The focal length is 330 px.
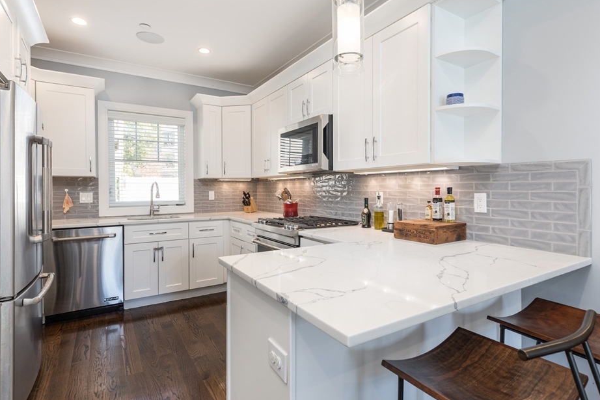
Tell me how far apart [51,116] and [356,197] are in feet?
9.81

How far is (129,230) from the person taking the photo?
330cm

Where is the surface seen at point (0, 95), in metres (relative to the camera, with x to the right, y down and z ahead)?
(-1.40, -0.49, 1.62)

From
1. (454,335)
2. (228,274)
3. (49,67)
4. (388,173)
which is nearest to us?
(454,335)

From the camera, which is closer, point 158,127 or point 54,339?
point 54,339

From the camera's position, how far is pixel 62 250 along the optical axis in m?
3.00

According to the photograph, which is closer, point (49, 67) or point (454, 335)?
point (454, 335)

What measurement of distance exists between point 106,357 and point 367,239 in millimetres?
2009

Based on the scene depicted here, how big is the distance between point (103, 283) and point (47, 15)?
2.35 meters

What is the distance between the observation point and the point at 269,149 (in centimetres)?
370

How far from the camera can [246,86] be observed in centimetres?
464

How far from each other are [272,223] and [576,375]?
8.05 feet

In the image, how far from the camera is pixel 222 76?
429 cm

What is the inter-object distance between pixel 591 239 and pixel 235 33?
3.07 meters

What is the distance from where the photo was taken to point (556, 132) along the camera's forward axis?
1.58 metres

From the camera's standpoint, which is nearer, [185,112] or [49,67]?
[49,67]

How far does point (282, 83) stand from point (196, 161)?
1615mm

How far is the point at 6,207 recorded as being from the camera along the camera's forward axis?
1621 millimetres

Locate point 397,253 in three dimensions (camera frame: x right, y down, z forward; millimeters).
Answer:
(485, 269, 1612)

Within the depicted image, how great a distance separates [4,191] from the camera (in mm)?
1611

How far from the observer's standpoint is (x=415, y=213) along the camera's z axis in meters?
2.37

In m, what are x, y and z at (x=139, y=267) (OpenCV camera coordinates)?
(-1.60, 0.68, 3.36)

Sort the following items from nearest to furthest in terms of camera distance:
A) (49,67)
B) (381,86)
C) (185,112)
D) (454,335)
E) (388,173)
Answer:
(454,335) < (381,86) < (388,173) < (49,67) < (185,112)
